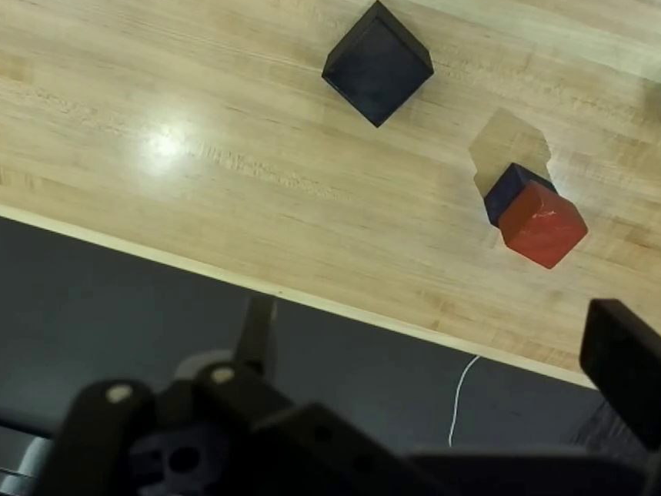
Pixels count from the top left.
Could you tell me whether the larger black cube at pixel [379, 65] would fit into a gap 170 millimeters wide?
Yes
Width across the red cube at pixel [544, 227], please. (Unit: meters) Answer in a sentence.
To fit around the red cube at pixel [544, 227], the fingers should spread 0.064 meters.
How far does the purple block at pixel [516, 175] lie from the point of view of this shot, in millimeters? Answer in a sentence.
Along the camera's viewing axis, the purple block at pixel [516, 175] is 545 millimeters out.
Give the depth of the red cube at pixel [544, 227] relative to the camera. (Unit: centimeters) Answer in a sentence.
From the lens, the red cube at pixel [544, 227] is about 48.5 centimeters away.
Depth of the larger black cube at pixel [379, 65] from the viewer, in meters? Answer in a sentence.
The estimated depth of the larger black cube at pixel [379, 65] from the camera is 0.458 meters.
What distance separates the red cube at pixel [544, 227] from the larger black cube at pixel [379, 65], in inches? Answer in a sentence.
From the red cube at pixel [544, 227] to the larger black cube at pixel [379, 65] it is 7.7 inches.
